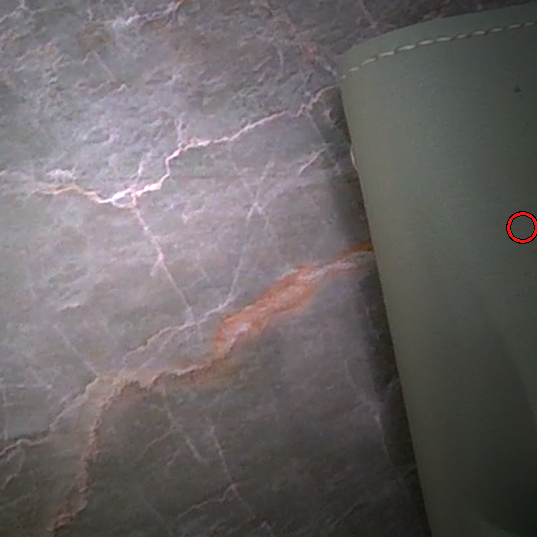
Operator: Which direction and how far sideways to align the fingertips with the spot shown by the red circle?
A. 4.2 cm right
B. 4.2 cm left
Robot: A
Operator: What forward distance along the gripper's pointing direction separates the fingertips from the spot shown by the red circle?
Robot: 1.7 cm
